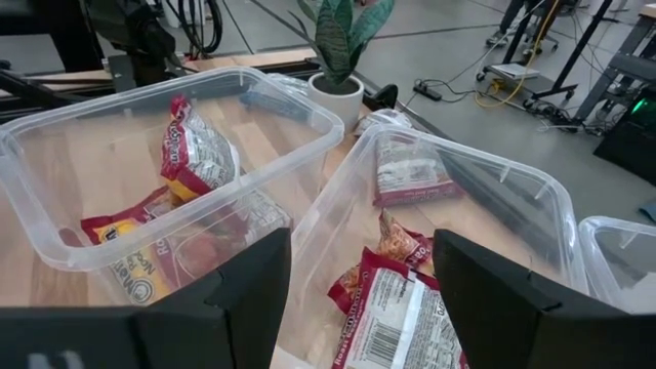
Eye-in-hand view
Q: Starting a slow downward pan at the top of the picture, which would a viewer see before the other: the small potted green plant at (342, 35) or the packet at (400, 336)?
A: The small potted green plant
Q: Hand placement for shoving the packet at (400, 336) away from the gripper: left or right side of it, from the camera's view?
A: Left
